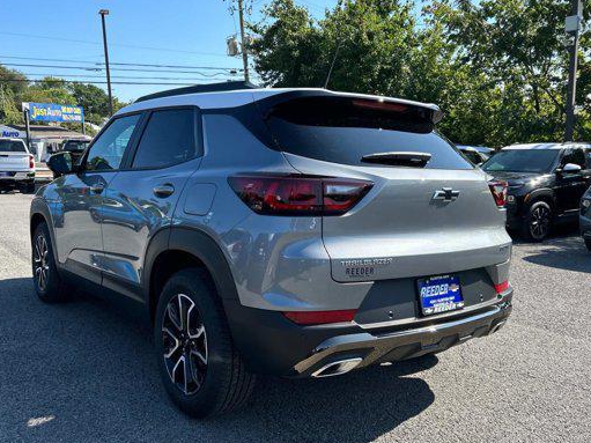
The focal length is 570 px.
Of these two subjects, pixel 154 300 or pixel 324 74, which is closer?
pixel 154 300

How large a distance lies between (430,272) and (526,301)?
3.33 metres

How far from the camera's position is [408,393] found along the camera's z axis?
3.57 m

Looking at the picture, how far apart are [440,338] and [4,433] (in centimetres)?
237

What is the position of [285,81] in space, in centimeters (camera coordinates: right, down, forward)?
(-43, -572, 2313)

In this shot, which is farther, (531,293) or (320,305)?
(531,293)

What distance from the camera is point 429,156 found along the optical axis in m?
3.22

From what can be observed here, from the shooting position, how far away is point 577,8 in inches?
531

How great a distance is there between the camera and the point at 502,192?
11.9 ft

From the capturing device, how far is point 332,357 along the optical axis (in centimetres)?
268

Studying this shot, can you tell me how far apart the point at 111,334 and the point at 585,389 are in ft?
11.5

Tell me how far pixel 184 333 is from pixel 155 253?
0.51 meters

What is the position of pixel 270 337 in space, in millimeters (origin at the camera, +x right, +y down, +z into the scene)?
(-120, 545, 2682)

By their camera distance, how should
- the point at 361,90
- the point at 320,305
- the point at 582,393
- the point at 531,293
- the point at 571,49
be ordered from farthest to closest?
the point at 361,90 > the point at 571,49 > the point at 531,293 > the point at 582,393 > the point at 320,305

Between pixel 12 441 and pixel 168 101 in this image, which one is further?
pixel 168 101

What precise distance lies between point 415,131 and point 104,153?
2.47 meters

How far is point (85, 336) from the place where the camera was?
181 inches

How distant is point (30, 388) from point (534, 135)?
16336mm

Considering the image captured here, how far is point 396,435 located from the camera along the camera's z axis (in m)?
3.05

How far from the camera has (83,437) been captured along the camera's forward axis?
2981mm

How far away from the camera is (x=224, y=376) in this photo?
293 centimetres

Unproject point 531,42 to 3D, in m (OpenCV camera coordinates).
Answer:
(6.98, -5.31, 16.83)

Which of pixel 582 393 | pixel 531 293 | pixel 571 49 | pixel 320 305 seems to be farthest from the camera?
pixel 571 49
